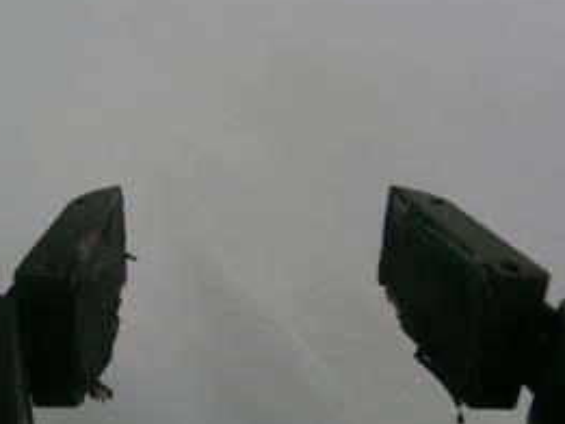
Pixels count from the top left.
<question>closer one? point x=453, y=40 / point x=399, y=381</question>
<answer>point x=399, y=381</answer>
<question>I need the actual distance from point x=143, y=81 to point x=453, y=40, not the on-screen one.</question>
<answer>approx. 14.7 centimetres</answer>
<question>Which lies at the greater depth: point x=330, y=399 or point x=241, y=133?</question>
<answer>point x=241, y=133</answer>
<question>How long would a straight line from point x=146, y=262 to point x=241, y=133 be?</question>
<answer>approx. 6.9 centimetres</answer>
